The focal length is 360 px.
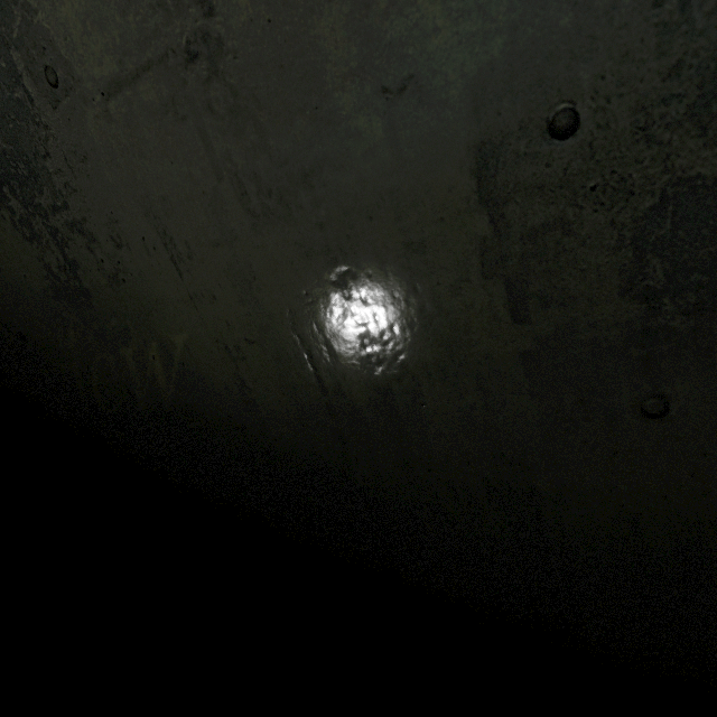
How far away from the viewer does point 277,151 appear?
2.24 ft

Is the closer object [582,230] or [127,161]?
[582,230]

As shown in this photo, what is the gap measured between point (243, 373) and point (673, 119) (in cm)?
99

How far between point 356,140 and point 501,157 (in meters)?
0.24

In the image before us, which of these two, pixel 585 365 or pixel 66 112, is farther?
pixel 66 112

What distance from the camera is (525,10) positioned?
47 cm

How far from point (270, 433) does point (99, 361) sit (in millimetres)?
735

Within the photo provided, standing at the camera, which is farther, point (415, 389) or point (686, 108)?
point (415, 389)

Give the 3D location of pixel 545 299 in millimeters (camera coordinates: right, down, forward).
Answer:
(322, -102, 620)

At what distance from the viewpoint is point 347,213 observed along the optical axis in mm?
685

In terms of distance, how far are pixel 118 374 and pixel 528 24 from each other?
1.46 metres

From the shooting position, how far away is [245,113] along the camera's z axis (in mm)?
672

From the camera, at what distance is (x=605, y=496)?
75 centimetres

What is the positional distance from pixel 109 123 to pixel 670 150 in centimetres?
106

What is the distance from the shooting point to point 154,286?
1.00 metres

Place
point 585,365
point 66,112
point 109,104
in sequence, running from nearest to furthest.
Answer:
point 585,365, point 109,104, point 66,112

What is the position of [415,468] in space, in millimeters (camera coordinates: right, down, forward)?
(147, 287, 932)

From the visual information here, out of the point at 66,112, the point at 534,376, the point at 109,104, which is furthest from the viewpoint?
the point at 66,112

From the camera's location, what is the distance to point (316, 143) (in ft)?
2.12

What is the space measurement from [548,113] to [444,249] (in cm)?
23

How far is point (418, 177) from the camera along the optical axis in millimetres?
608

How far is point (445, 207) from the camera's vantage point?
0.61 meters

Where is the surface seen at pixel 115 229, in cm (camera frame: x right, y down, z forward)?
(-64, -34, 95)
